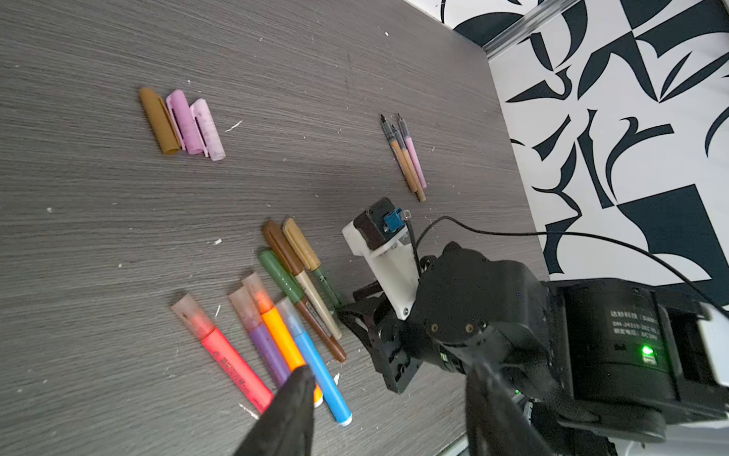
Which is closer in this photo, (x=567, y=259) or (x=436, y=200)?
(x=436, y=200)

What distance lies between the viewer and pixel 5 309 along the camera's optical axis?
0.242m

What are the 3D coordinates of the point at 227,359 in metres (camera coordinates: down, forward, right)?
(0.100, 0.303, -0.112)

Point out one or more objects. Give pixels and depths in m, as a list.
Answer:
- thick markers (269,344): 0.326 m

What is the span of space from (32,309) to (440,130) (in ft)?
1.859

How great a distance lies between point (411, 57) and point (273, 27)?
0.939ft

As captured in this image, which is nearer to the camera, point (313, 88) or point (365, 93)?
point (313, 88)

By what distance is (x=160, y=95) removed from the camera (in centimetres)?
32.5

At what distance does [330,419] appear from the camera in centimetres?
36.2

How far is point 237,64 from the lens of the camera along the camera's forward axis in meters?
0.381

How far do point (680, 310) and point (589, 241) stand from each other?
0.621 m

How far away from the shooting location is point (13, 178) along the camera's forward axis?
255mm

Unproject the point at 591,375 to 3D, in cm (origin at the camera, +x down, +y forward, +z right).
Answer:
(8.4, 20.7, 13.9)

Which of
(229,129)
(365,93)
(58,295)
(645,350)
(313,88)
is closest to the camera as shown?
(645,350)

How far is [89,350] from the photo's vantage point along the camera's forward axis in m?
0.263

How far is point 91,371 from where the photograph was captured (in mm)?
261

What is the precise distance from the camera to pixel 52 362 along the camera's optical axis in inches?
9.88

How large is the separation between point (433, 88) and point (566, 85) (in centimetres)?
37.6
